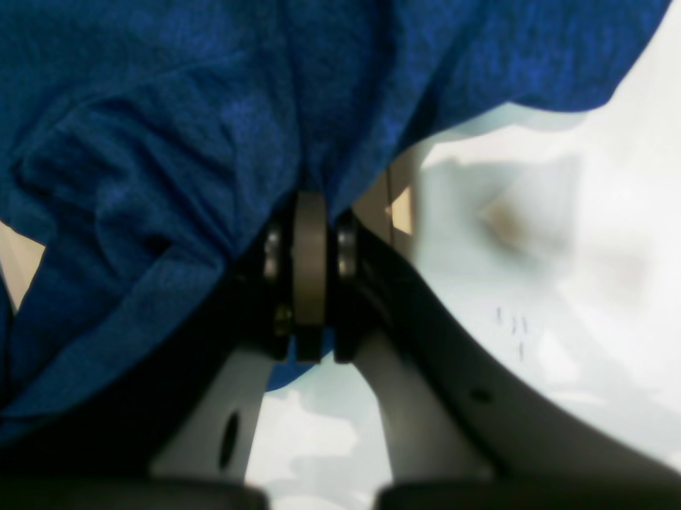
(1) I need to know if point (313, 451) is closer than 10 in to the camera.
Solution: yes
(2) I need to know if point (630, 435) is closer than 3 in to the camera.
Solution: no
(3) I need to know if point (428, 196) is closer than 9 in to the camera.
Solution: yes
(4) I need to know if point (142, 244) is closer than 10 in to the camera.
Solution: yes
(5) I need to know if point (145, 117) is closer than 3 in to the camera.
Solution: no
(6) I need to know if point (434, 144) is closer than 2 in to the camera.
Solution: no
